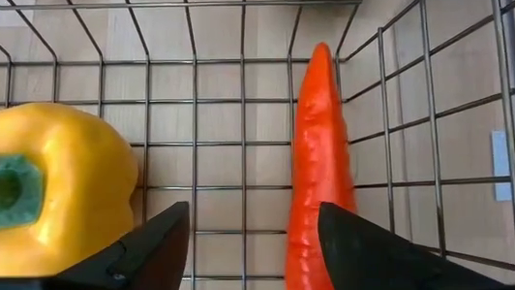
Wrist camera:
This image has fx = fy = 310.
Suppose a pointer is wrongly resting on the yellow pepper near x=26, y=168 instead of the carrot. To fix it, should it slide left or right in the picture?
Answer: right
If the carrot and the yellow pepper near x=26, y=168 swapped places, on which side of the yellow pepper near x=26, y=168 would the carrot then be in the image, left or right?
Answer: left
